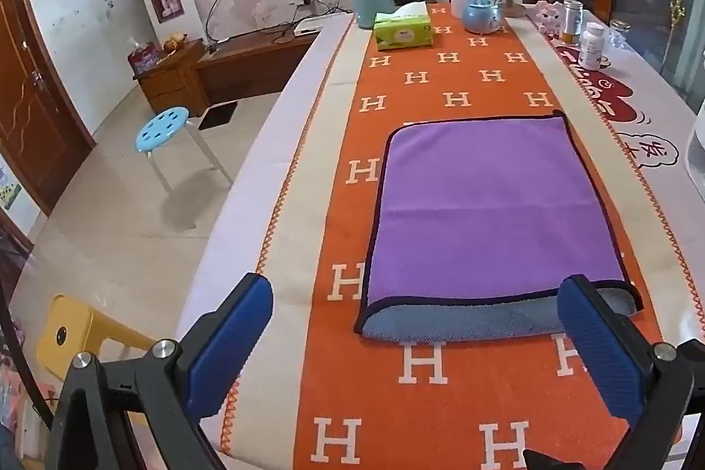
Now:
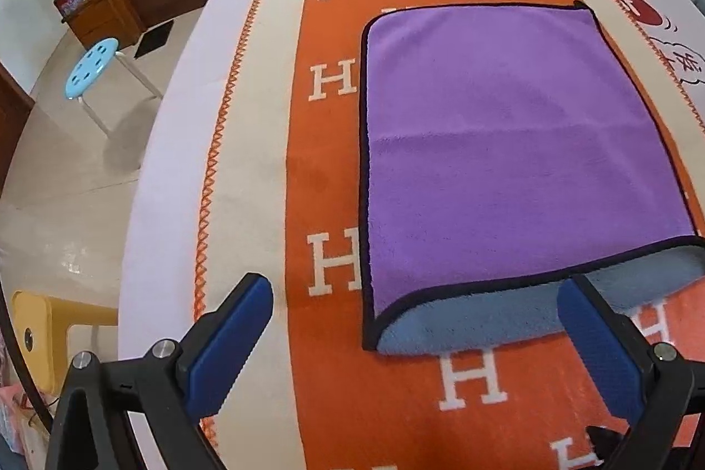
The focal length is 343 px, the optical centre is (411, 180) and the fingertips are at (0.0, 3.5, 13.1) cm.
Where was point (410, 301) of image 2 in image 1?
[386, 303]
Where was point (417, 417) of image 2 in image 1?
[381, 386]
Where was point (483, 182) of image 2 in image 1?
[453, 240]
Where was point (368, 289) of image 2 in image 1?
[364, 298]
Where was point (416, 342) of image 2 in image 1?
[388, 331]
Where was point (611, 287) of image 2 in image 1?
[535, 313]
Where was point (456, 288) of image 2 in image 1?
[420, 299]
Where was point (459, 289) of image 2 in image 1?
[422, 300]
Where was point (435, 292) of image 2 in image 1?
[404, 300]
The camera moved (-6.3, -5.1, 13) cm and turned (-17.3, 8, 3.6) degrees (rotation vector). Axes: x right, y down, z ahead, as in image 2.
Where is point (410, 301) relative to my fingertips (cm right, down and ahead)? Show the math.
In image 1: (386, 303)
Lens distortion: small
Corrected for the turn = (386, 303) rotated by (17.3, -8, -3.6) degrees = (344, 198)
Shift in y = 198 - 301 = -103 px
Pixels from centre = 198 - 180 = 18 px
Depth = (focal length * move down - pixels from centre * move ahead) / shift = (343 * (-5.1) - 18 * 13) / (-103) = (-1749.3 - 234) / (-103) = -1983.3 / (-103) = 19.3 cm
Right of the camera: about 0.0 cm
Down from the camera: about 7.1 cm
Offset = (right, down, depth) - fingertips = (0.0, 7.1, 19.3) - (0.0, 3.5, 13.1) = (0.0, 3.6, 6.2) cm
If I closed now, would that point be between the fingertips? no
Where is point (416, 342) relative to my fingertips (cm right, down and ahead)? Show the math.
In image 1: (388, 331)
Lens distortion: small
Corrected for the turn = (388, 331) rotated by (17.3, -8, -3.6) degrees = (349, 223)
Shift in y = 223 - 342 = -119 px
Pixels from centre = 223 - 180 = 43 px
Depth = (focal length * move down - pixels from centre * move ahead) / shift = (343 * (-5.1) - 43 * 13) / (-119) = (-1749.3 - 559) / (-119) = -2308.3 / (-119) = 19.4 cm
Right of the camera: about 0.3 cm
Down from the camera: about 9.9 cm
Offset = (right, down, depth) - fingertips = (0.3, 9.9, 19.4) - (0.0, 3.5, 13.1) = (0.3, 6.4, 6.3) cm
If I closed now, would that point be between the fingertips? no
